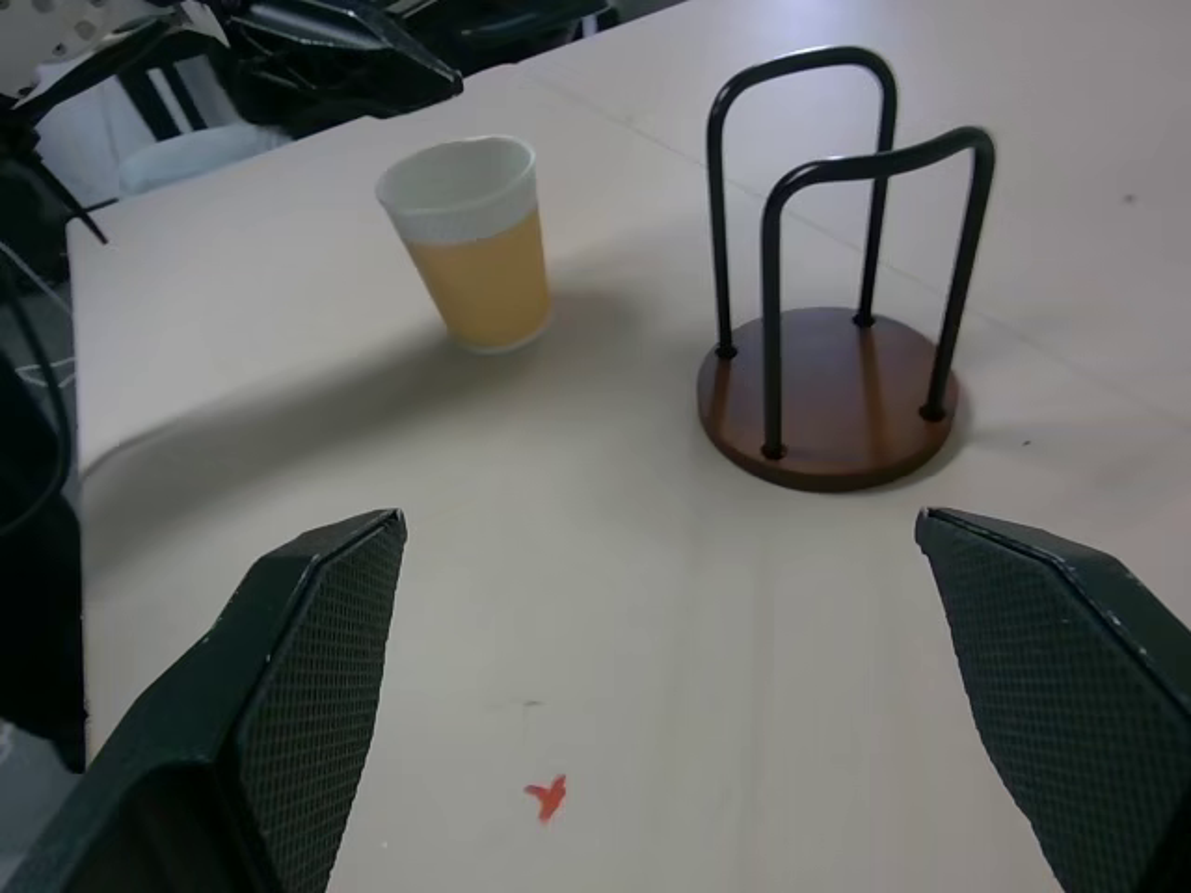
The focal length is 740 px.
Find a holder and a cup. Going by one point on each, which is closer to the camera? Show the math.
Holder: at (832, 419), depth ≈ 28.6 cm
Cup: at (481, 237), depth ≈ 32.4 cm
Depths: 28.6 < 32.4
Closer to the camera: holder
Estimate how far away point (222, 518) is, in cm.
32.5
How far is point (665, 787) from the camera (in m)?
0.208
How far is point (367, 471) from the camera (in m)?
0.327
